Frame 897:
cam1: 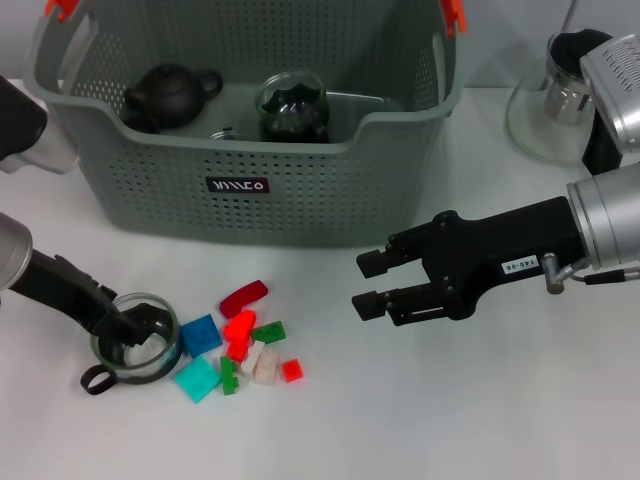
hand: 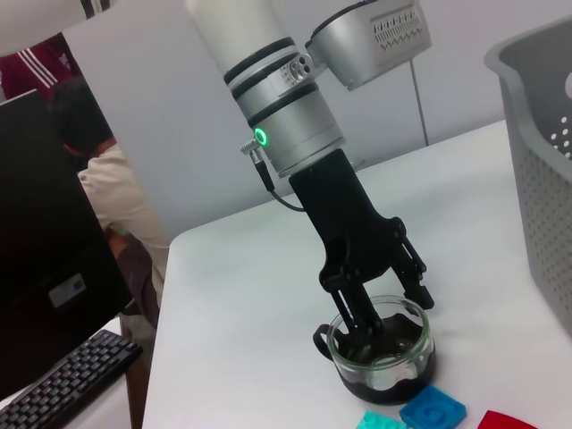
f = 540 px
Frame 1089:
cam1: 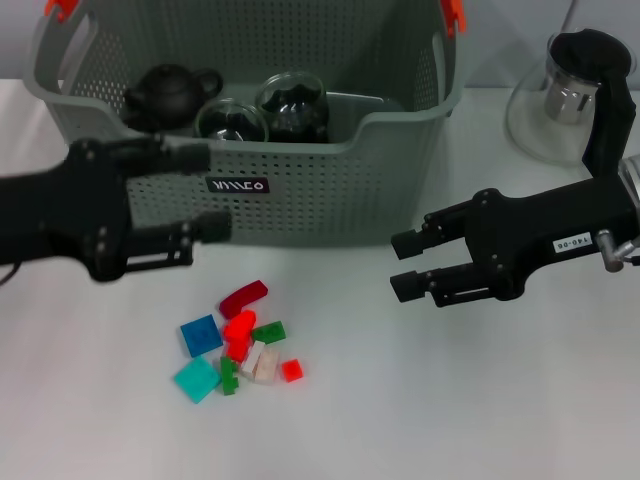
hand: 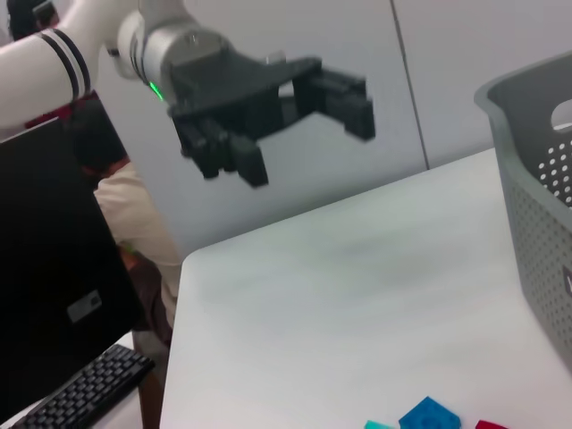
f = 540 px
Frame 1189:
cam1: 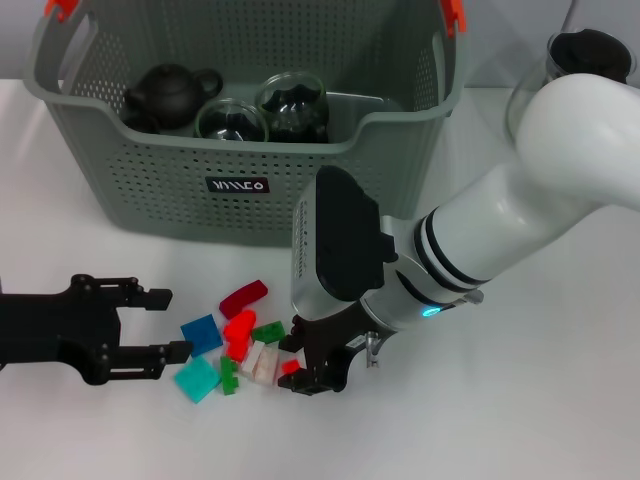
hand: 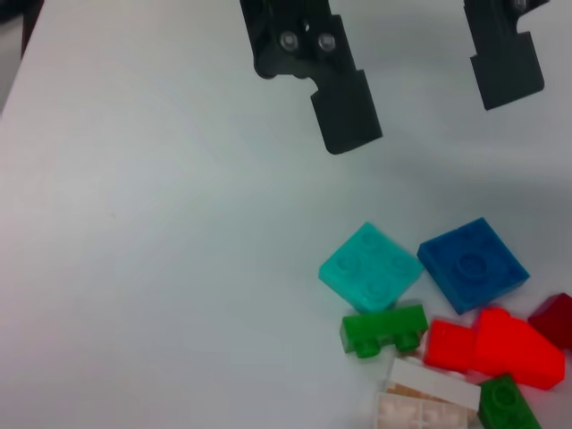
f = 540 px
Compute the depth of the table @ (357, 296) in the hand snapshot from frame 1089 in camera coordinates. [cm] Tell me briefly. 56.1 centimetres or so.
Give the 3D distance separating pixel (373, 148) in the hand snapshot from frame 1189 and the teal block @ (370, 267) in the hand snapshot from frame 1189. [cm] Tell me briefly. Looks like 7.1 centimetres.
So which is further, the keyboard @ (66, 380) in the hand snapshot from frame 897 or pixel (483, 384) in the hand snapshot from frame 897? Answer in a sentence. It's the keyboard @ (66, 380) in the hand snapshot from frame 897.
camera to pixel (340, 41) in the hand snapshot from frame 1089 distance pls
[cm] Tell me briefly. 68.3 centimetres, roughly.
